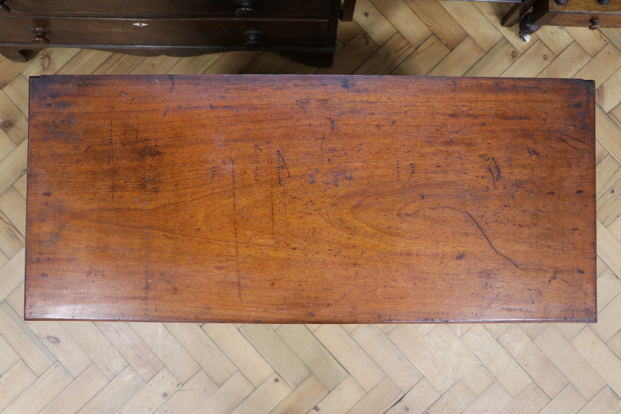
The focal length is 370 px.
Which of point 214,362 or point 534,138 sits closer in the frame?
point 534,138

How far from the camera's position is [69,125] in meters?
0.92

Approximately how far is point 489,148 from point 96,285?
102cm

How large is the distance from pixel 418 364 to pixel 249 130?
1025mm

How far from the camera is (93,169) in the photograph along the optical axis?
917 millimetres

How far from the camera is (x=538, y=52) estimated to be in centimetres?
138

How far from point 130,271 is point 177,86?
1.52 ft

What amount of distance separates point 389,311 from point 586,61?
124 centimetres

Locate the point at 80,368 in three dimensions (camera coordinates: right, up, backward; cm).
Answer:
(-82, -58, -134)

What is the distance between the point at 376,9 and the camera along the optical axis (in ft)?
4.51

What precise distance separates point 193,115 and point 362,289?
594mm

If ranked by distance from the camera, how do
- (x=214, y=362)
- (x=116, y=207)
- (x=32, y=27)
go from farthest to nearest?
(x=214, y=362), (x=32, y=27), (x=116, y=207)

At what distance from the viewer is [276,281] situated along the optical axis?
2.94 feet

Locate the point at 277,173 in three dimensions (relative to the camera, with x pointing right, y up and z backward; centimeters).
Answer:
(-8, 8, -92)

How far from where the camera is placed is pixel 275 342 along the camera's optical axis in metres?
1.35

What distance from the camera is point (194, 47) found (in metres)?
1.19

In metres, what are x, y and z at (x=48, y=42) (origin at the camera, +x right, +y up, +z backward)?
(-0.77, 0.48, -1.10)

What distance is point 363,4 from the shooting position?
4.51 ft

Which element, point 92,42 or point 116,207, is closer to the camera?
point 116,207

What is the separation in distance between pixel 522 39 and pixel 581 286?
3.09ft

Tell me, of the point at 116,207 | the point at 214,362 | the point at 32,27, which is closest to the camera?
the point at 116,207

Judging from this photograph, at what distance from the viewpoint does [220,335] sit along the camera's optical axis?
1350 mm

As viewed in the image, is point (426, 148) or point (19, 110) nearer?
point (426, 148)
